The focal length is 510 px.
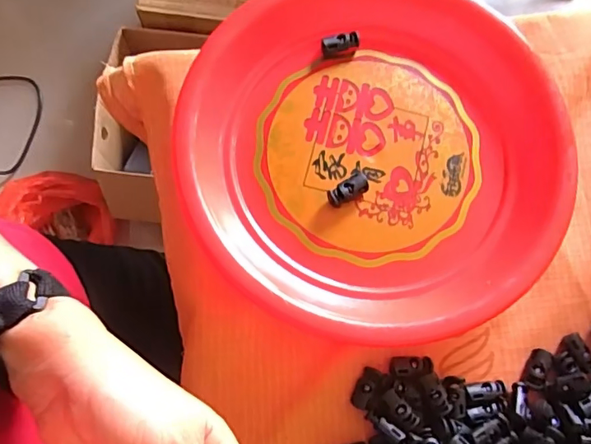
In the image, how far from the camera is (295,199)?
0.346 m

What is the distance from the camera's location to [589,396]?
0.317 m

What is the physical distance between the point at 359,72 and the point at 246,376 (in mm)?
230

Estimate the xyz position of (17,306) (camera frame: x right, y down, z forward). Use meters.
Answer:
(-0.137, 0.042, 0.245)

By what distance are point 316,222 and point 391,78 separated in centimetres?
12.2

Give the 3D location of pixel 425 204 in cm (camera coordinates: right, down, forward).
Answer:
(8.8, -1.1, 35.0)

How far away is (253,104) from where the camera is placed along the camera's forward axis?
36.4cm

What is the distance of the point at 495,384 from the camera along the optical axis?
1.073 ft

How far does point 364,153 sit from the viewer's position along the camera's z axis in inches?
14.06

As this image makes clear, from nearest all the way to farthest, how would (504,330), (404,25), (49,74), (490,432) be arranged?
1. (490,432)
2. (504,330)
3. (404,25)
4. (49,74)

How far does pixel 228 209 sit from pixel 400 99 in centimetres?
14.9

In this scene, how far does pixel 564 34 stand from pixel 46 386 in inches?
17.06

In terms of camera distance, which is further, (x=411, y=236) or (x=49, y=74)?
(x=49, y=74)

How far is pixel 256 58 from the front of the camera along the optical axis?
370 mm

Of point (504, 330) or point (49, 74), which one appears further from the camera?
point (49, 74)

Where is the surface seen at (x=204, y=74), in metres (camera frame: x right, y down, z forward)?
(-0.061, -0.097, 0.348)

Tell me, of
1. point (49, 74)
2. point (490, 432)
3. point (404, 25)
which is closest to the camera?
point (490, 432)

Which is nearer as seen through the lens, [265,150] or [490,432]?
[490,432]

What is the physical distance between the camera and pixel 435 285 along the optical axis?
0.331 m

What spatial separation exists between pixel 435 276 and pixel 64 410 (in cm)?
23.3

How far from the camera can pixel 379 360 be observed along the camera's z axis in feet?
1.076

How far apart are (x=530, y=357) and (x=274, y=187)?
0.208 meters

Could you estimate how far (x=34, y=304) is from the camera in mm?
250
